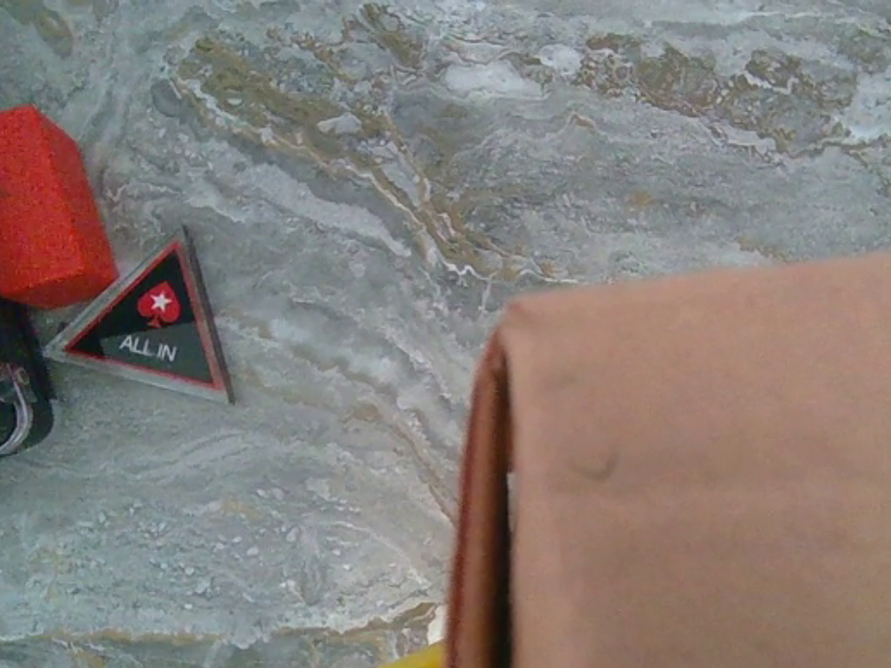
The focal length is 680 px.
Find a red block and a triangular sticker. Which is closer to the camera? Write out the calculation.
Red block: pixel (21, 168), depth ≈ 22.6 cm
Triangular sticker: pixel (147, 328), depth ≈ 25.0 cm
Depths: 22.6 < 25.0
Answer: red block
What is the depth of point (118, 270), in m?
0.256
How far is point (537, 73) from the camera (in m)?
0.276
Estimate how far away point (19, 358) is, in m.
0.226
